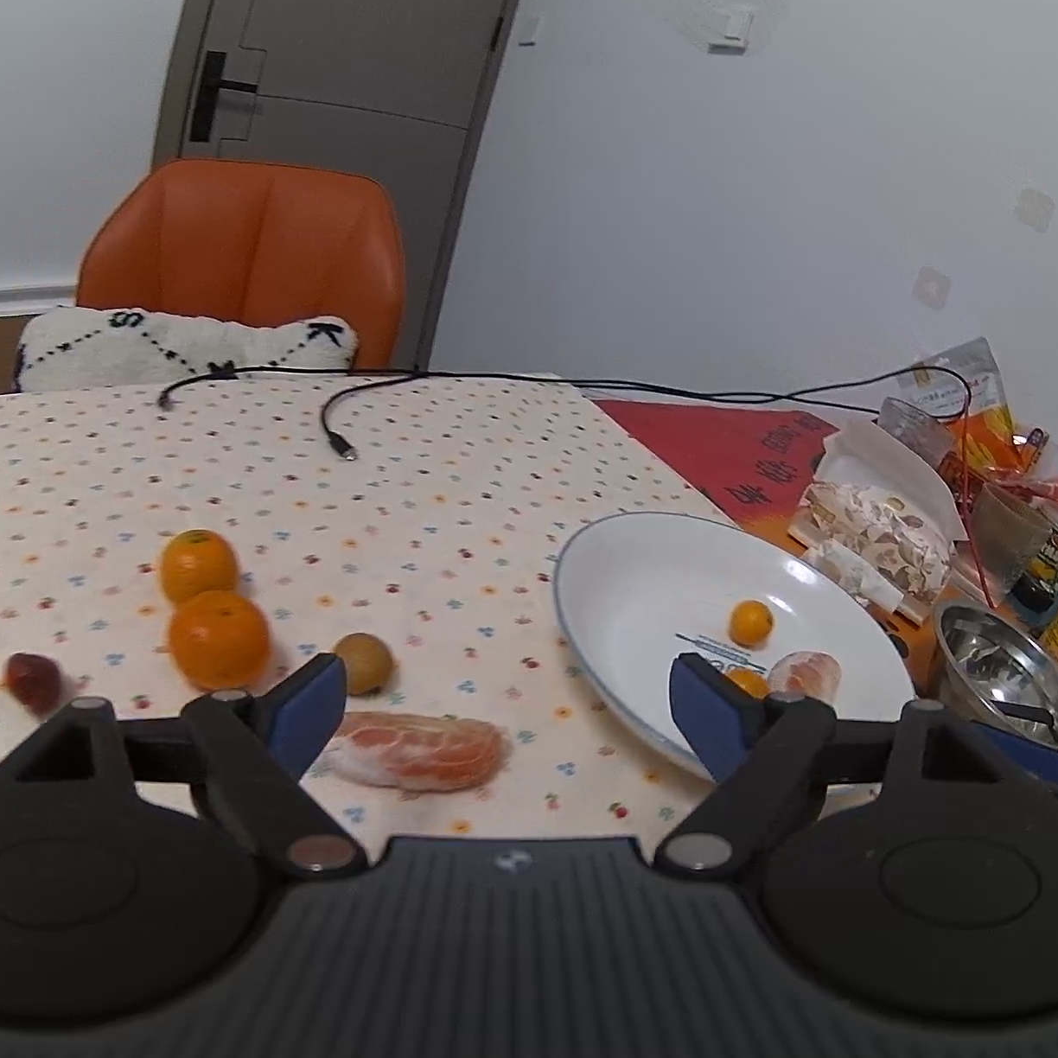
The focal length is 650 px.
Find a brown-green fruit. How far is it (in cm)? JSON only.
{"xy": [364, 663], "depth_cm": 25.6}
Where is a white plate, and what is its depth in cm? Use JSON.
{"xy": [630, 557], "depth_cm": 36.4}
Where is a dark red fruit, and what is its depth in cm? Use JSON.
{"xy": [34, 680], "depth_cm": 19.2}
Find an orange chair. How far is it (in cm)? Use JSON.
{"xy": [250, 255], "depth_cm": 82.9}
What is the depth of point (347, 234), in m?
0.819
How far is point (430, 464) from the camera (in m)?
0.448
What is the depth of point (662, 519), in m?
0.385
